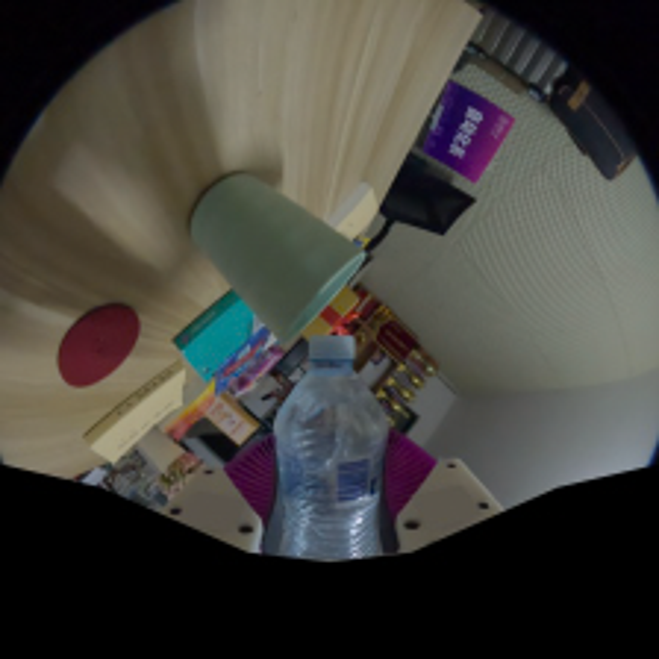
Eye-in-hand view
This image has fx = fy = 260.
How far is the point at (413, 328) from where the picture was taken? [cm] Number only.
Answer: 327.1
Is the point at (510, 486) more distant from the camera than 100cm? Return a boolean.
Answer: True
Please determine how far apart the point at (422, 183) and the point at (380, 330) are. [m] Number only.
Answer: 2.269
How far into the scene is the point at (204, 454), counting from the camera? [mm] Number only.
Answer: 3022
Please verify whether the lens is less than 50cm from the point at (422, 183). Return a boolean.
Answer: False
